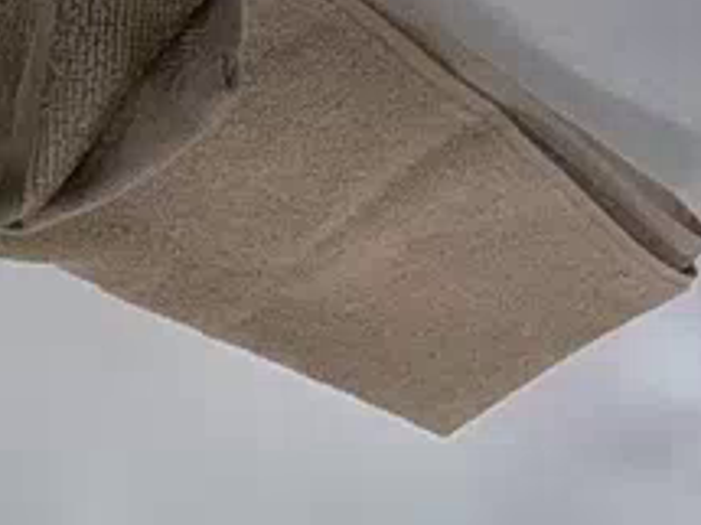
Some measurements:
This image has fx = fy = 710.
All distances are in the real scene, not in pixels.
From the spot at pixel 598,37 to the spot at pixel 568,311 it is 0.14 meters.
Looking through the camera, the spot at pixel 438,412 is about 0.41 meters away.
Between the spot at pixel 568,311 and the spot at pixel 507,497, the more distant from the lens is the spot at pixel 507,497.
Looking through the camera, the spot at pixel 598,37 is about 0.29 meters away.
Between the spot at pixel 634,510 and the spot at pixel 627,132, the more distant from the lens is the spot at pixel 634,510.
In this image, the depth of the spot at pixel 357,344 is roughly 0.37 meters.
